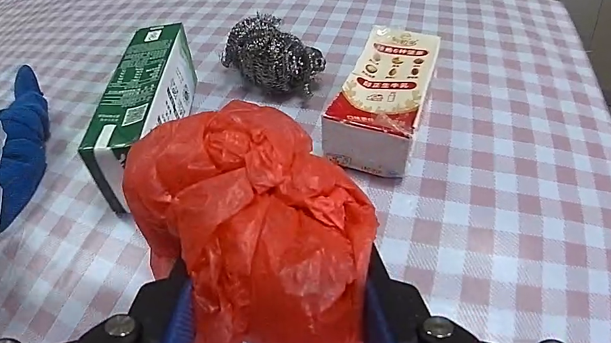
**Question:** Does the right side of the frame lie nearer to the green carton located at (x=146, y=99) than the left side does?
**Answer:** No

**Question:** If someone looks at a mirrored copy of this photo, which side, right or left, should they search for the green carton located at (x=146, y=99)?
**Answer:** Right

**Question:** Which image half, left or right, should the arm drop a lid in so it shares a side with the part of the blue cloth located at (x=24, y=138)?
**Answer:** Left

